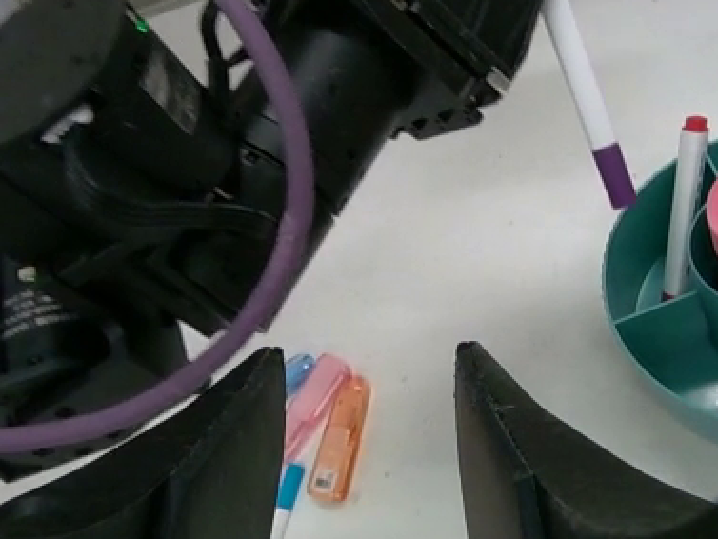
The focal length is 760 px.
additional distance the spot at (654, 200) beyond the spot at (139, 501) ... 12 inches
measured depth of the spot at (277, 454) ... 5 inches
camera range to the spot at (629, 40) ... 21 inches
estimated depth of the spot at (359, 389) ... 20 inches
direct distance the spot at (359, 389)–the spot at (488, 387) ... 16 inches
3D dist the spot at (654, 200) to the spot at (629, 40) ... 8 inches
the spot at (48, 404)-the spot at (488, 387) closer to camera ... the spot at (488, 387)
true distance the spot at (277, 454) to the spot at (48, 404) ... 5 inches
